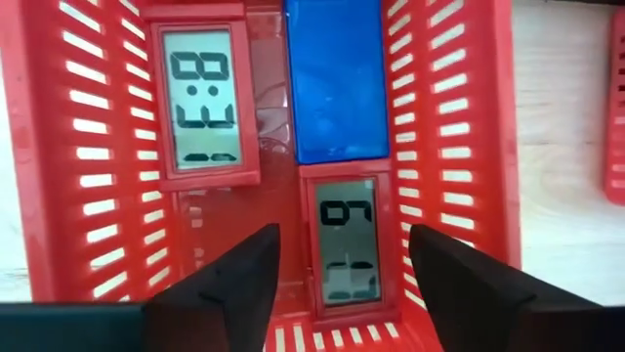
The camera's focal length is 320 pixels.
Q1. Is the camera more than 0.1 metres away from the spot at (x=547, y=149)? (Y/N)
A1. Y

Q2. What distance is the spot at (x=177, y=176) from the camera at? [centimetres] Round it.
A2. 11

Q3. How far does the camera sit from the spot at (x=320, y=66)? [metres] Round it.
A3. 0.11

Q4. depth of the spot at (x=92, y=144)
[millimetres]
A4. 82

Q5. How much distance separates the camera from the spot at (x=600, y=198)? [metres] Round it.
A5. 0.15

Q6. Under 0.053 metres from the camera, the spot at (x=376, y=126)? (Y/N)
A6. N

